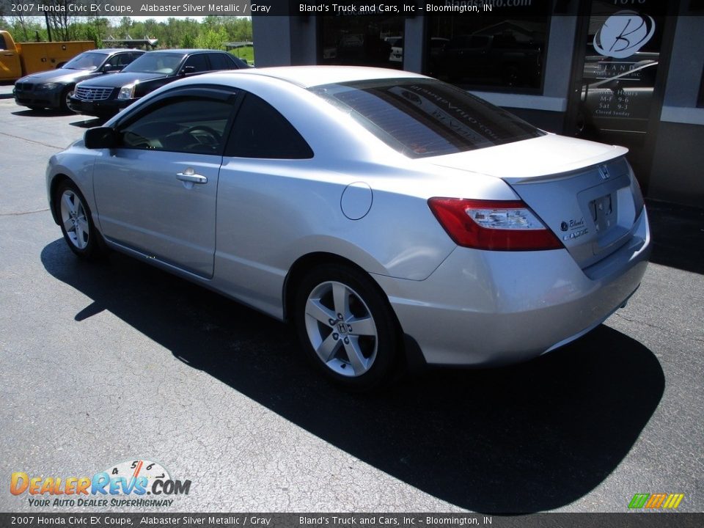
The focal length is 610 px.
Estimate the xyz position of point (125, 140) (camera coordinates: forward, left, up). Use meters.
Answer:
(4.54, 1.69, 0.92)

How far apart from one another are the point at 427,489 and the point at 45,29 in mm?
49925

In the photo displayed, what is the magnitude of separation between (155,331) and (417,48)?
6835 mm

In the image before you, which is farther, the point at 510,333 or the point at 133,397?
the point at 133,397

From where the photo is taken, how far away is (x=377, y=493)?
2594 millimetres

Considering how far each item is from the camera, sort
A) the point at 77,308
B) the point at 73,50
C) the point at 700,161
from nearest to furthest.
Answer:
the point at 77,308, the point at 700,161, the point at 73,50

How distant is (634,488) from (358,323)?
1.44 metres

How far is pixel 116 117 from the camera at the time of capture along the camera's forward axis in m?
4.74

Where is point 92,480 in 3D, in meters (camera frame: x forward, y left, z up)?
(2.69, 1.14, -0.95)

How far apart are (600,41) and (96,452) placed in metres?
7.14

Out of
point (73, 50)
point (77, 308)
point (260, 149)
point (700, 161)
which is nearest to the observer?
point (260, 149)

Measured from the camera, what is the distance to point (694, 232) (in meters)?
5.99

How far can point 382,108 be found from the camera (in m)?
3.40

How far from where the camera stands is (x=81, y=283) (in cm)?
485

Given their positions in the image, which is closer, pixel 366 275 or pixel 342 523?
pixel 342 523

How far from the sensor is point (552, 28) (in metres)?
7.76

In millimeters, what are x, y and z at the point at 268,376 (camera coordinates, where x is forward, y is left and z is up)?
(3525, 484, -649)

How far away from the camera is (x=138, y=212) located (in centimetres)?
432

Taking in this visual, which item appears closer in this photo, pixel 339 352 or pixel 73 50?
pixel 339 352

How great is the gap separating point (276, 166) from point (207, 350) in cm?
126

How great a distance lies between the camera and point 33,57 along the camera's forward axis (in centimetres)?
2156

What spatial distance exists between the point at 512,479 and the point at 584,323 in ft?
2.68

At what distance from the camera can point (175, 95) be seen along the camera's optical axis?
422cm
